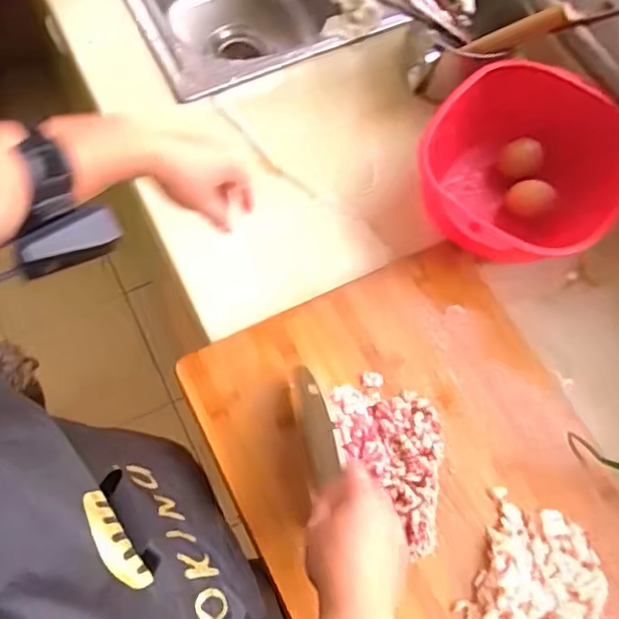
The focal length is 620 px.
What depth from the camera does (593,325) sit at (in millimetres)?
729

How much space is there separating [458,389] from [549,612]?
0.682ft

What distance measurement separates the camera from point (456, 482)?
24.35 inches

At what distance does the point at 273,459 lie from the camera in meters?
0.597

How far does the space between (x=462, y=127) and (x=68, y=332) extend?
991 millimetres

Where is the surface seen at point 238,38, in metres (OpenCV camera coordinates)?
(-0.122, -0.457, 1.034)

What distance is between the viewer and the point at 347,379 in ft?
2.080

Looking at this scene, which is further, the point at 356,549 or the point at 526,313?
the point at 526,313

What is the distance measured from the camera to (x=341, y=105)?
82.6 centimetres

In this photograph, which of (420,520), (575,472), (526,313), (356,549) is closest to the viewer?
(356,549)

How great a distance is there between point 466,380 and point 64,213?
44.5cm

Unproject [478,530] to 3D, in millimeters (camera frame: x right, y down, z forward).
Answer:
(151, 201, 601)

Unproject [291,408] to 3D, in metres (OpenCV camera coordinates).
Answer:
(-0.020, 0.096, 0.612)

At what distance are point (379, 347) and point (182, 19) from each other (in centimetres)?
69.2

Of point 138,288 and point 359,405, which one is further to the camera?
point 138,288

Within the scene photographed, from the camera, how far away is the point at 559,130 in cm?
75.1

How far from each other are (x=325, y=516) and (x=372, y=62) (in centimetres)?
59.8

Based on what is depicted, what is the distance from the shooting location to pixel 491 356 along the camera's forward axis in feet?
2.278

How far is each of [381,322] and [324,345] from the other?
0.226 feet

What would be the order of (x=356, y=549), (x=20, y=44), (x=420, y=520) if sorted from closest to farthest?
(x=356, y=549) < (x=420, y=520) < (x=20, y=44)

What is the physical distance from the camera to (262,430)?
23.88 inches

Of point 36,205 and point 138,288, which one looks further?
point 138,288

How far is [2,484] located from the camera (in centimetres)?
24.0
